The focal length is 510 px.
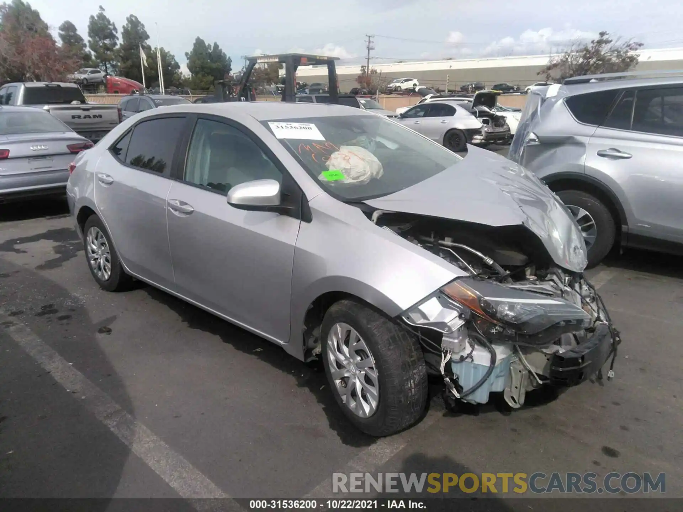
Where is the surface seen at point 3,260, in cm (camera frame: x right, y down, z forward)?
(-388, 5, 590)

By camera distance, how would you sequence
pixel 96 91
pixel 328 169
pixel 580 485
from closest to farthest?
1. pixel 580 485
2. pixel 328 169
3. pixel 96 91

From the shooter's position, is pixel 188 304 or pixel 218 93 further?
pixel 218 93

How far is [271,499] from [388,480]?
0.58 meters

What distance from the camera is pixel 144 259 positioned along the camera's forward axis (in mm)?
4184

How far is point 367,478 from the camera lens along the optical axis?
8.45 feet

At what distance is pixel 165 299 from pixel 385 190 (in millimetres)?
2587

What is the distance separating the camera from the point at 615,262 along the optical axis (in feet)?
18.4

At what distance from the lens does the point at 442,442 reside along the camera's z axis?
279 cm

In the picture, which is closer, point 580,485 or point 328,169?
point 580,485

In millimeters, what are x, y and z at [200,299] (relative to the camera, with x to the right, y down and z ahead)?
(-1027, 319, 3734)

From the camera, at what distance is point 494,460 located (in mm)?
2662

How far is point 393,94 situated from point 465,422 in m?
44.4

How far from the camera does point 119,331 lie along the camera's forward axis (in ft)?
13.7

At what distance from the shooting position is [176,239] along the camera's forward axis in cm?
373

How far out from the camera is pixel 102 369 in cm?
360

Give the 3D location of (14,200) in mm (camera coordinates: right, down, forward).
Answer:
(-4669, -799, 7332)

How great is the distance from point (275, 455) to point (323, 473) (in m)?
0.29

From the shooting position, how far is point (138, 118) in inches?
175

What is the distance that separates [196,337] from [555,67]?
135 feet

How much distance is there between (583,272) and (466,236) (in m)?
0.83

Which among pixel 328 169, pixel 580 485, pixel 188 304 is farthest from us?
pixel 188 304
